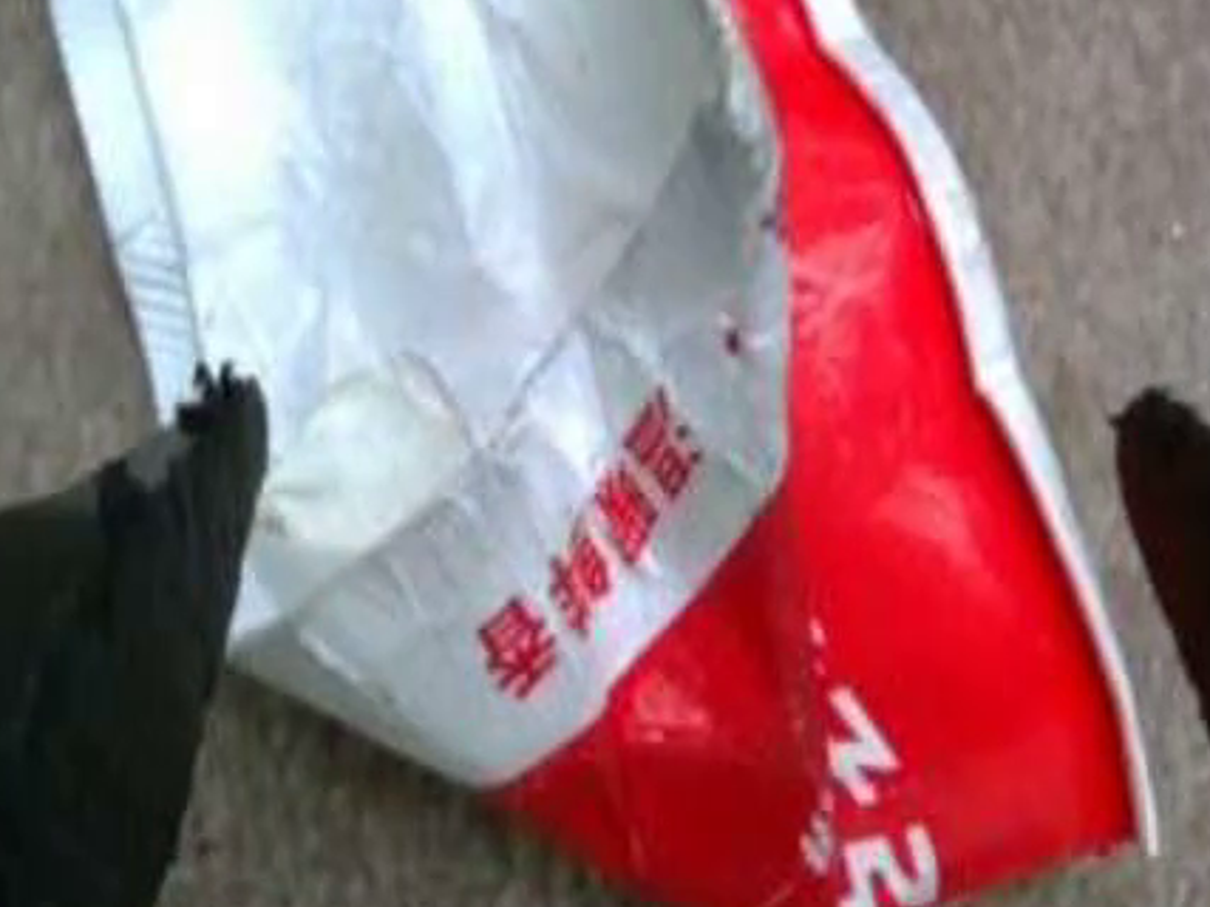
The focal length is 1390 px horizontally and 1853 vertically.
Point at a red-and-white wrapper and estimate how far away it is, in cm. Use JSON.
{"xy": [505, 134], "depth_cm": 14.4}
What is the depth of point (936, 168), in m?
0.176
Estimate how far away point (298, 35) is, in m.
0.152
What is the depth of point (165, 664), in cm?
10.3
